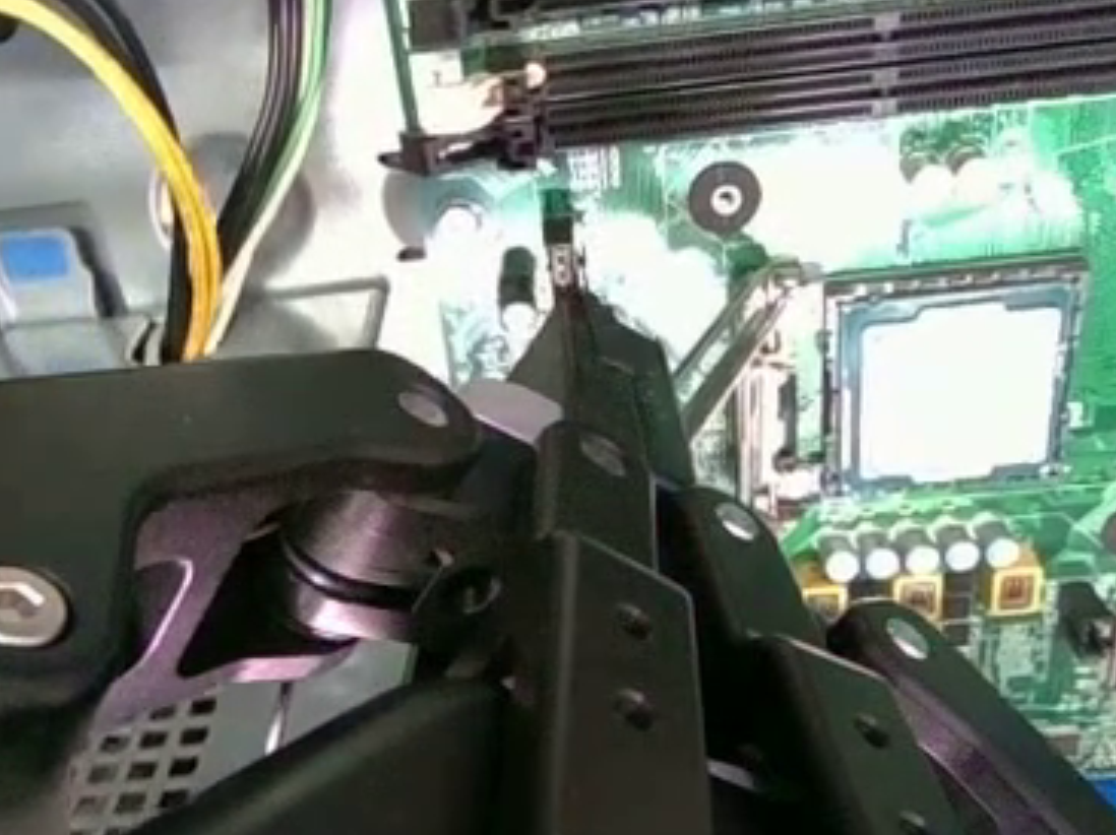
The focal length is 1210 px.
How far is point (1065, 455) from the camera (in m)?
0.220
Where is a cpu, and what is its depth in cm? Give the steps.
Pixel: (952, 382)
Edge pixels: (834, 383), (1066, 376)
Size in the image = √((1066 - 834)² + (383 - 376)²) = 232 px
Real size ≈ 4.0 cm
Depth = focal length × real size / size in the image = 1210 × 4.0 / 232 = 20.9 cm
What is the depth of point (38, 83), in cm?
19.9
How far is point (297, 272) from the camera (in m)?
0.214
